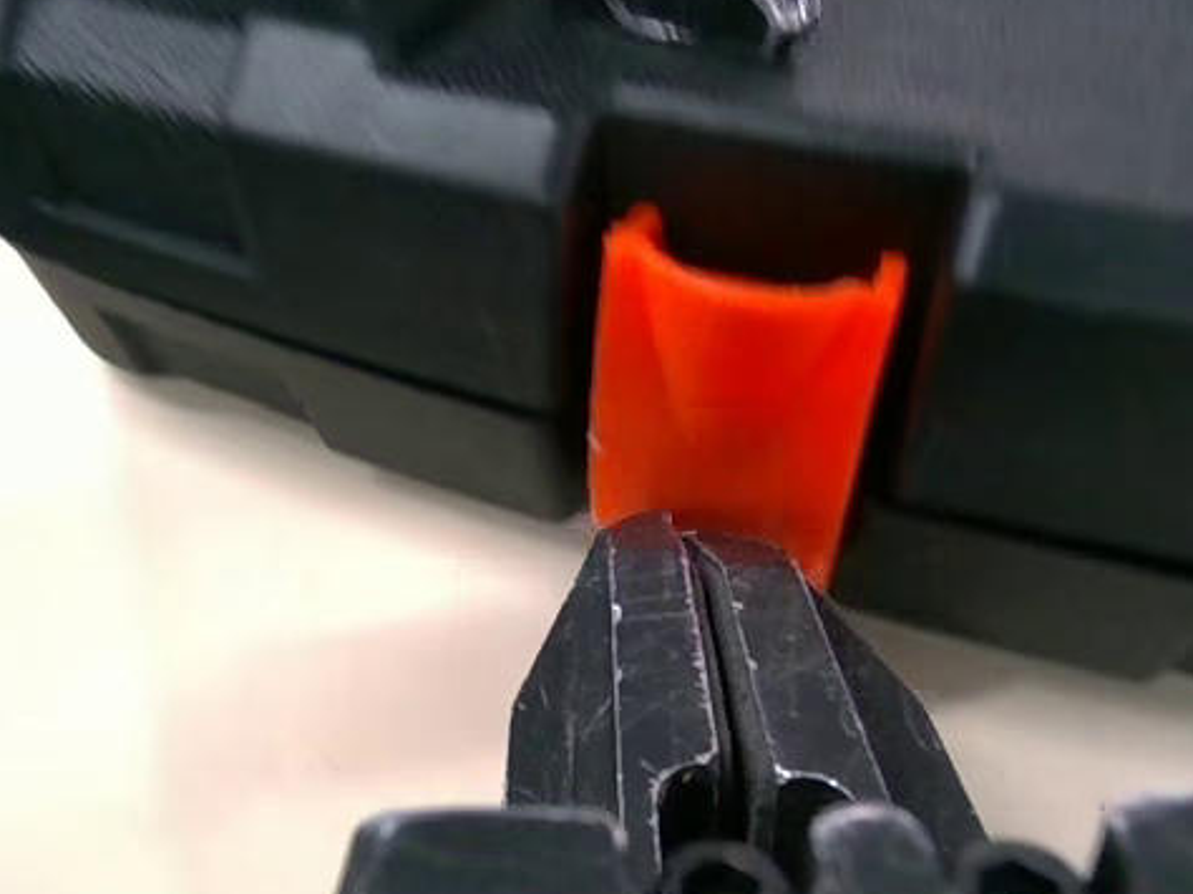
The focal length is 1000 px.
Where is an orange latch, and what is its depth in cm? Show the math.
Location: (736, 384)
Endpoints: (598, 355), (866, 423)
Span in the image = √((866 - 598)² + (423 - 355)²) = 276 px
Physical span ≈ 2.7 cm
Depth = focal length × physical span / span in the image = 1000 × 2.7 / 276 = 9.8 cm
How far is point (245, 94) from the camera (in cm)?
9.9
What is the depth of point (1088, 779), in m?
0.113
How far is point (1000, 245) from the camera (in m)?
0.083
